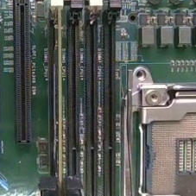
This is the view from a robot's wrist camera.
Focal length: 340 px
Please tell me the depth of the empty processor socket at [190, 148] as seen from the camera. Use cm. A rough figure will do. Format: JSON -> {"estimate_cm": 21}
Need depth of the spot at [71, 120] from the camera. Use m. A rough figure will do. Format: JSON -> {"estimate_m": 0.19}
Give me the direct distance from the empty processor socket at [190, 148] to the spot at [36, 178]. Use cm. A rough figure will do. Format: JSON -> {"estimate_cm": 9}
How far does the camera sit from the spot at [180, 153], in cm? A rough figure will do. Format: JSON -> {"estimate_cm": 21}
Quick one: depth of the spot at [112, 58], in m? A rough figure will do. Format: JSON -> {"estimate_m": 0.20}
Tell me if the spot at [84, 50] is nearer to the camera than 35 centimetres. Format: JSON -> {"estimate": true}
